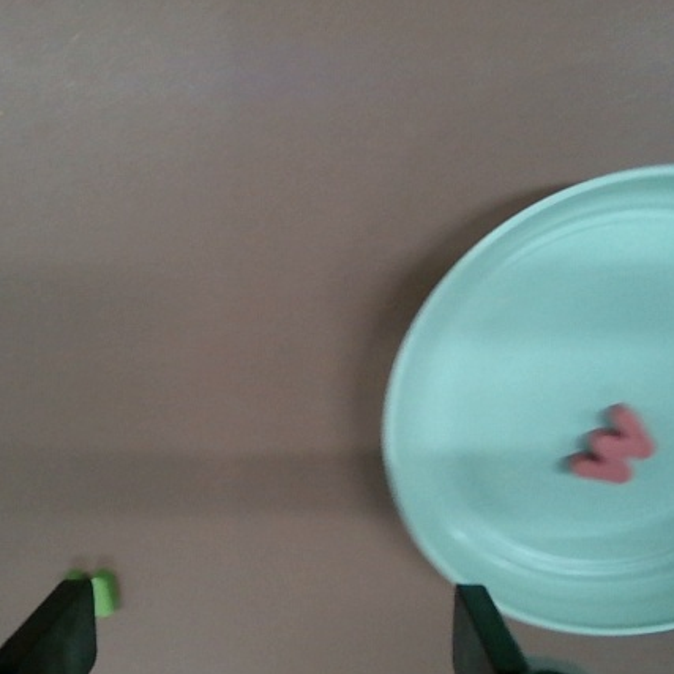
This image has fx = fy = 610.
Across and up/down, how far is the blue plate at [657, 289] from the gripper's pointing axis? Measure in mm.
right 146 mm, then up 84 mm
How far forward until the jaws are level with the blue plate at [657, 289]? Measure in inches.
approximately 3.4 in
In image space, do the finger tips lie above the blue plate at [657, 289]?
no
